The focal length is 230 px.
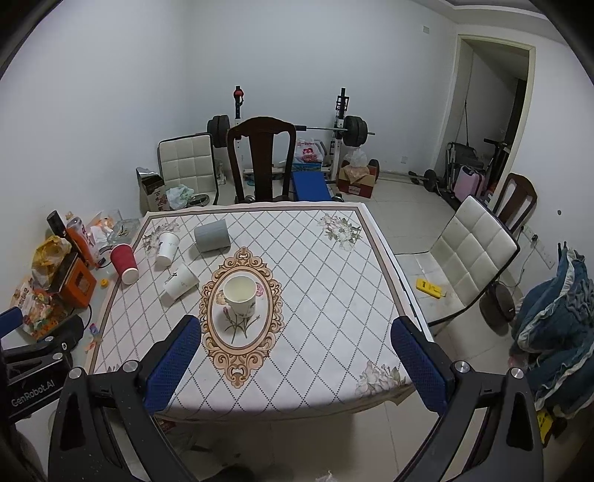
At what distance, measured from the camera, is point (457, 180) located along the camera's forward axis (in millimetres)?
2228

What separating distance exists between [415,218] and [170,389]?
2427 millimetres

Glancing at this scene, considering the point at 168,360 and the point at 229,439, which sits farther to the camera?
the point at 229,439

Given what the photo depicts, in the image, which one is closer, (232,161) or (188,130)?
(232,161)

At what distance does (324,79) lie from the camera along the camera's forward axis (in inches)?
69.42

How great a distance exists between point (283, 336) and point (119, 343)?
438 millimetres

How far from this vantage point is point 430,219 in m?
2.123

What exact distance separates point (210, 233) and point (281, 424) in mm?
940

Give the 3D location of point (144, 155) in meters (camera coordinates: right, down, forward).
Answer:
(-0.932, -0.596, 1.103)

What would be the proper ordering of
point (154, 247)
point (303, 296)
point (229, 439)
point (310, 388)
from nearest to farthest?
point (310, 388)
point (303, 296)
point (154, 247)
point (229, 439)

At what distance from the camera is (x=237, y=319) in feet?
1.709

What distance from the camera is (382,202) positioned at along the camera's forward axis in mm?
2269

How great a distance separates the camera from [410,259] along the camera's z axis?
1108 mm

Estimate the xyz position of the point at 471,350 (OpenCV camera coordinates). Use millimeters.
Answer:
(1192, 671, 1099)

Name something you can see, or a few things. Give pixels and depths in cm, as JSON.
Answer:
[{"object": "desk", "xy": [334, 315], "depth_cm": 54.3}, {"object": "cream paper cup", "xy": [240, 296], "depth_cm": 47.8}]

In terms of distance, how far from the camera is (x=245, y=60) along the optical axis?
151.9 centimetres

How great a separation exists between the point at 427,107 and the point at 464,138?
2.753ft

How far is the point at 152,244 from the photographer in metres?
0.688
